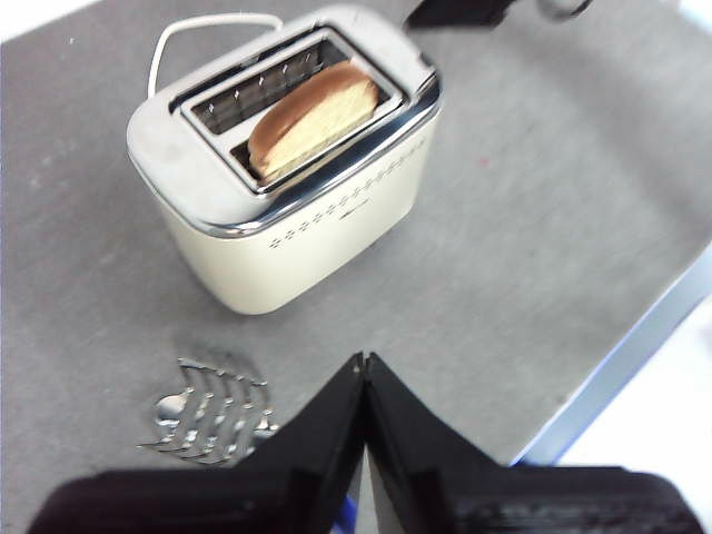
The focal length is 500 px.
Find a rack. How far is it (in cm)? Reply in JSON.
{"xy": [213, 409], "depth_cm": 47.0}
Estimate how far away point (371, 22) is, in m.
0.46
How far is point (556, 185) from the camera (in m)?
0.62
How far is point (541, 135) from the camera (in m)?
0.65
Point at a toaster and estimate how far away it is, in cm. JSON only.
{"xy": [302, 229], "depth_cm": 39.9}
